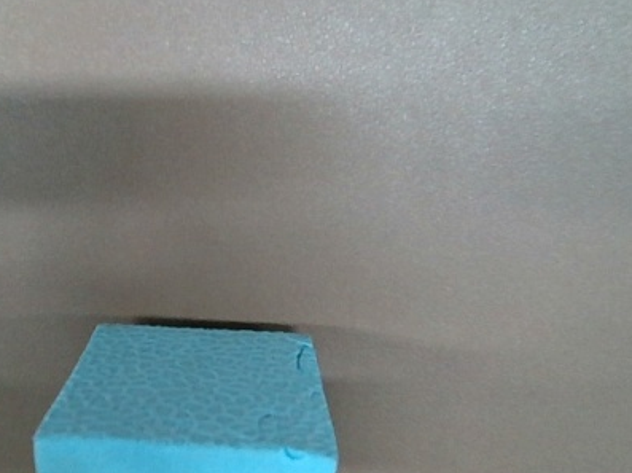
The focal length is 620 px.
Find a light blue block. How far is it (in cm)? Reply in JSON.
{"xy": [188, 457], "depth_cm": 11.4}
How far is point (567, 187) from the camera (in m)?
0.167
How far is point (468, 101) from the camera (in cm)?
16.2
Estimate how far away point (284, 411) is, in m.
0.129
